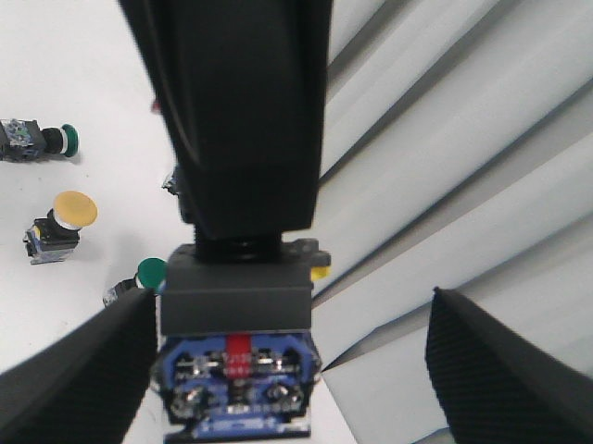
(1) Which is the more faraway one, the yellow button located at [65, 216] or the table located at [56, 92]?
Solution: table
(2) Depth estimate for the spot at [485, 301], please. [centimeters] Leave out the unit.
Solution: 48.9
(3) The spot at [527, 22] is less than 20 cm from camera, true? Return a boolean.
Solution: False
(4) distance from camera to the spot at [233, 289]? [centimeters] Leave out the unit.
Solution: 9.5
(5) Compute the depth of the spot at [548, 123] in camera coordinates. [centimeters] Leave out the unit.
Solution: 46.6
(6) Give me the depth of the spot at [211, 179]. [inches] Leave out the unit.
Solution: 2.8
